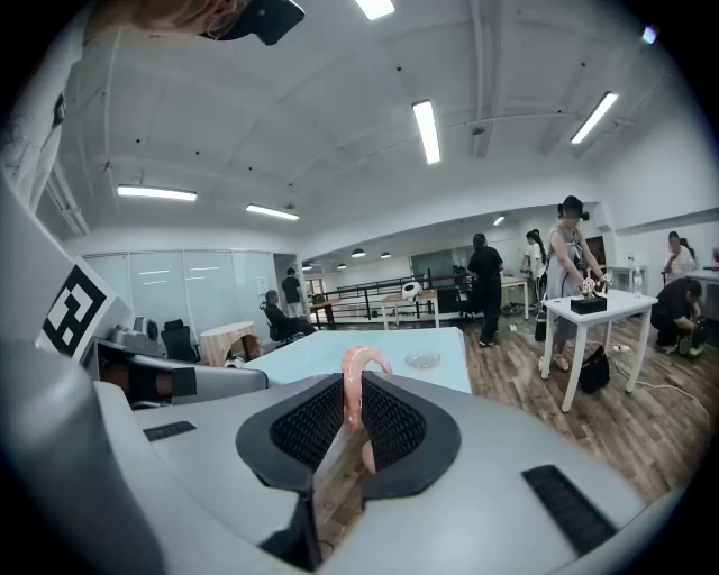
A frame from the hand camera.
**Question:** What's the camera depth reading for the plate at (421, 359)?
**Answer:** 0.71 m.

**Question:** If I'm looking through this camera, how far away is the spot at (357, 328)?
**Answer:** 3.94 m.

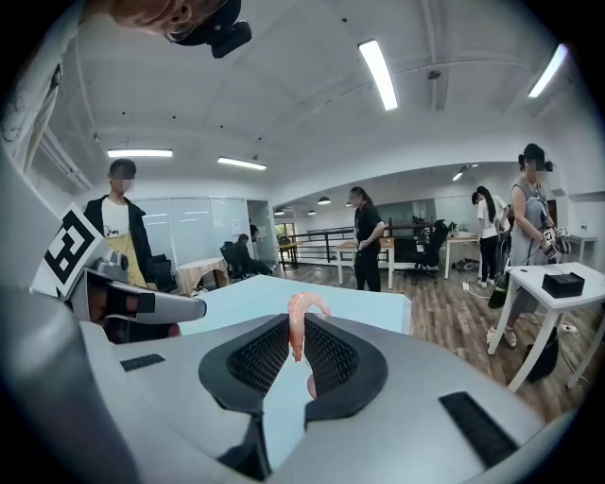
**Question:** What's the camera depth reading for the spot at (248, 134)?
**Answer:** 2.74 m.

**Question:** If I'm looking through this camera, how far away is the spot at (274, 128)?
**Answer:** 2.70 m.

